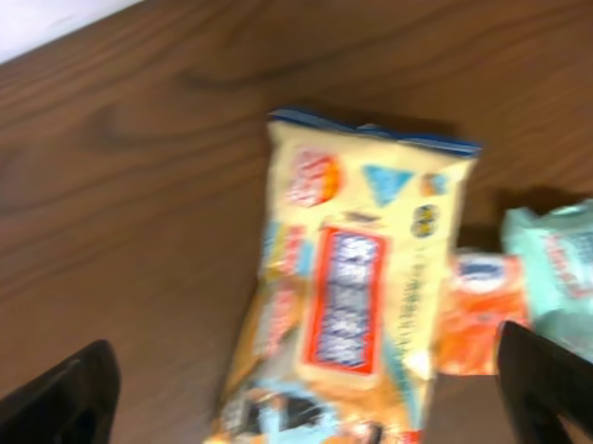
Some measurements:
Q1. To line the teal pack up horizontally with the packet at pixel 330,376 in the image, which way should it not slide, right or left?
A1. right

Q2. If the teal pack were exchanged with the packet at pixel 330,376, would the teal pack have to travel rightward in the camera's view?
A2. no

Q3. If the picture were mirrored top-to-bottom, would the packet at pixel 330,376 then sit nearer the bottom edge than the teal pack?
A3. no

